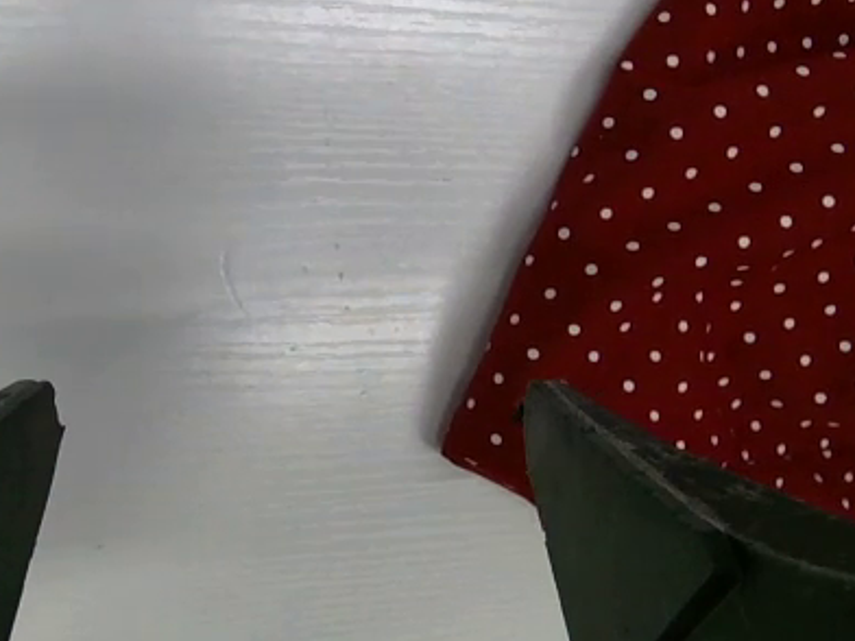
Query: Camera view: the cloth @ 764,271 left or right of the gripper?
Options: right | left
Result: right
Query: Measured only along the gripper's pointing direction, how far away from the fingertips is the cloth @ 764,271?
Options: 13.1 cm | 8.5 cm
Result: 8.5 cm
